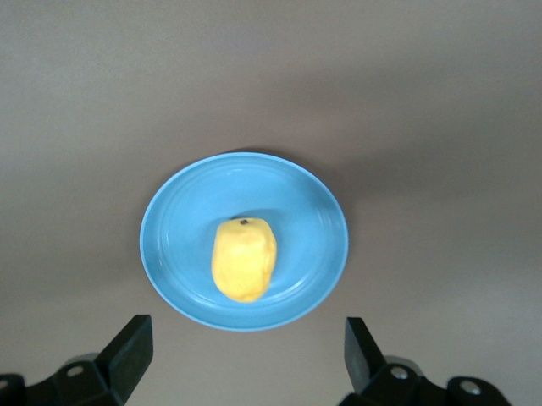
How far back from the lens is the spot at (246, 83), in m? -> 0.279 meters
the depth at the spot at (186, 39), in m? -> 0.263 meters
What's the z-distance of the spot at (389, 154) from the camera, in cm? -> 31.0 centimeters
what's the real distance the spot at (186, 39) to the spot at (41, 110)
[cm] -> 14.0 centimeters
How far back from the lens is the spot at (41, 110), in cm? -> 27.9 centimeters
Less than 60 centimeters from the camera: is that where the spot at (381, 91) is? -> yes
